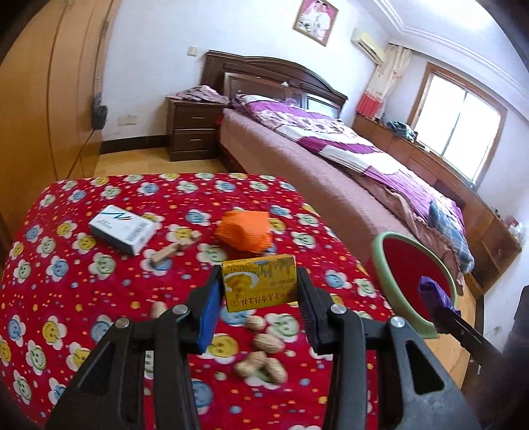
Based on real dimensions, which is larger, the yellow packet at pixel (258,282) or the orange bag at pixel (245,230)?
The orange bag
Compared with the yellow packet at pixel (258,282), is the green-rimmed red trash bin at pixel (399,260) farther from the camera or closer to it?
Farther
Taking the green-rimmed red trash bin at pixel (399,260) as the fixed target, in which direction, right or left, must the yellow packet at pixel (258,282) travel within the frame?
Right
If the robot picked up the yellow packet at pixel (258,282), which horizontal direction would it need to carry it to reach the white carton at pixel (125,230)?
Left
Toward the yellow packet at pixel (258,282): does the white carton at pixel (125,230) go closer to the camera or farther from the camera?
Closer
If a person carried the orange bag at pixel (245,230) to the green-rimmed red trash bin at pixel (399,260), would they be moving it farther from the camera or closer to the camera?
Farther
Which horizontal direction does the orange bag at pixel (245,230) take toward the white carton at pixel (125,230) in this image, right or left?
Left
